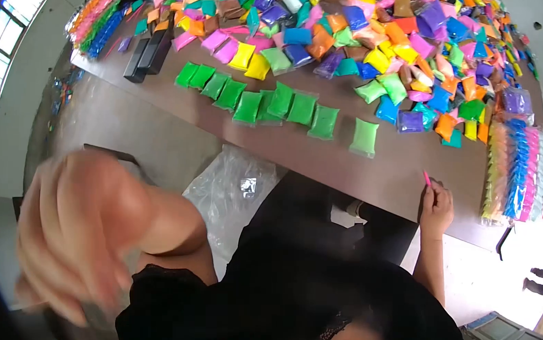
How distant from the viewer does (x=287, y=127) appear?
426 mm

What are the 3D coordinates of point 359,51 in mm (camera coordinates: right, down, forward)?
(200, -271, 400)

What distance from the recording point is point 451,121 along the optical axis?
352 millimetres

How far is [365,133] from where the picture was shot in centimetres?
39.5

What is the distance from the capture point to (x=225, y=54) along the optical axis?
1.461 feet

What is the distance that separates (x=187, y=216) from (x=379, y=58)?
1.515ft

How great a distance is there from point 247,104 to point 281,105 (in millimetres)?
74

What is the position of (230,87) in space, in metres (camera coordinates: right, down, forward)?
(-0.093, -0.178, 0.435)

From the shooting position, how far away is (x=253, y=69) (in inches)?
16.97

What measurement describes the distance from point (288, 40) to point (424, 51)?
32.0 cm

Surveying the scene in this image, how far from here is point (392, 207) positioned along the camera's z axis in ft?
1.27

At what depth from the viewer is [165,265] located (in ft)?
0.67

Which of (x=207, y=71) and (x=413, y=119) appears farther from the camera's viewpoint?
(x=207, y=71)

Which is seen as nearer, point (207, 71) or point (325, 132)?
point (325, 132)

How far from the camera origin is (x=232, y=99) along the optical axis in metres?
0.44

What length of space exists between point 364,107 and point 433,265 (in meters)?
0.38

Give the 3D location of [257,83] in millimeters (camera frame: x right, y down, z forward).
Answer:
(-34, -189, 440)

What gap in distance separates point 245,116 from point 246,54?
14.8cm

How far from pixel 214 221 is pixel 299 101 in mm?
526

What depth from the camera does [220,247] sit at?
597mm
